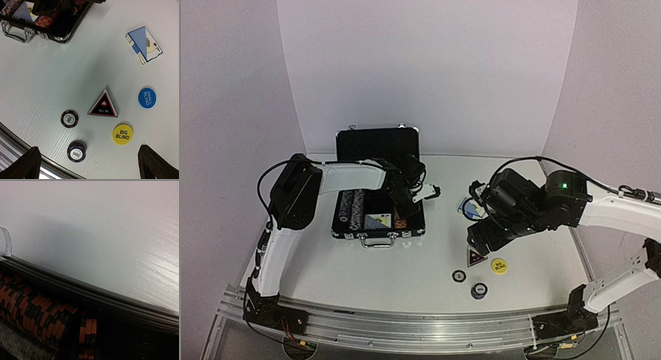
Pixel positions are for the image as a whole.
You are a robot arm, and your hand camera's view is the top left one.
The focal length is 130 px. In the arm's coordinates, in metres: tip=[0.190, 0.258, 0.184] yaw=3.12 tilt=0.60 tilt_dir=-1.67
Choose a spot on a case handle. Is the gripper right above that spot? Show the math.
Case handle: pixel (14, 35)
Spot straight below the gripper: (84, 124)
Gap right in the picture ≈ -0.196 m
Gap up in the picture ≈ 0.232 m
Picture right, in the arm's axes = (cos(yaw), sin(yaw)) = (cos(3.12), sin(3.12)) = (-1.000, 0.022)
Picture up, in the arm's axes = (-sin(yaw), cos(yaw)) = (-0.022, -1.000)
Move = gap right × picture right + gap up × picture up = -0.196 × (-1.000, 0.022) + 0.232 × (-0.022, -1.000) = (0.191, -0.236) m
Goal = tip + move = (0.190, 0.258) + (0.191, -0.236) = (0.381, 0.022) m
Distance to move = √(0.191² + (-0.236)²) = 0.304 m
Lined up (within 0.02 m)? 0.304 ≥ 0.02, so no
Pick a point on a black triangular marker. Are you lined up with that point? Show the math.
Black triangular marker: pixel (103, 104)
Spot straight below the gripper: (84, 124)
Gap right in the picture ≈ 0.041 m
Gap up in the picture ≈ 0.044 m
Picture right, in the arm's axes = (cos(yaw), sin(yaw)) = (cos(3.12), sin(3.12)) = (-1.000, 0.022)
Picture up, in the arm's axes = (-sin(yaw), cos(yaw)) = (-0.022, -1.000)
Move = gap right × picture right + gap up × picture up = 0.041 × (-1.000, 0.022) + 0.044 × (-0.022, -1.000) = (-0.042, -0.043) m
Goal = tip + move = (0.190, 0.258) + (-0.042, -0.043) = (0.148, 0.215) m
Distance to move = √((-0.042)² + (-0.043)²) = 0.060 m
Lined up (within 0.02 m)? 0.060 ≥ 0.02, so no
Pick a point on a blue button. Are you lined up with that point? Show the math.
Blue button: pixel (147, 97)
Spot straight below the gripper: (84, 124)
Gap right in the picture ≈ 0.153 m
Gap up in the picture ≈ 0.057 m
Picture right, in the arm's axes = (cos(yaw), sin(yaw)) = (cos(3.12), sin(3.12)) = (-1.000, 0.022)
Picture up, in the arm's axes = (-sin(yaw), cos(yaw)) = (-0.022, -1.000)
Move = gap right × picture right + gap up × picture up = 0.153 × (-1.000, 0.022) + 0.057 × (-0.022, -1.000) = (-0.154, -0.054) m
Goal = tip + move = (0.190, 0.258) + (-0.154, -0.054) = (0.036, 0.204) m
Distance to move = √((-0.154)² + (-0.054)²) = 0.163 m
Lined up (within 0.02 m)? 0.163 ≥ 0.02, so no
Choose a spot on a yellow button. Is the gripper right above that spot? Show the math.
Yellow button: pixel (122, 134)
Spot straight below the gripper: (84, 124)
Gap right in the picture ≈ 0.087 m
Gap up in the picture ≈ -0.027 m
Picture right, in the arm's axes = (cos(yaw), sin(yaw)) = (cos(3.12), sin(3.12)) = (-1.000, 0.022)
Picture up, in the arm's axes = (-sin(yaw), cos(yaw)) = (-0.022, -1.000)
Move = gap right × picture right + gap up × picture up = 0.087 × (-1.000, 0.022) + (-0.027) × (-0.022, -1.000) = (-0.086, 0.029) m
Goal = tip + move = (0.190, 0.258) + (-0.086, 0.029) = (0.104, 0.287) m
Distance to move = √((-0.086)² + 0.029²) = 0.091 m
Lined up (within 0.02 m)? 0.091 ≥ 0.02, so no
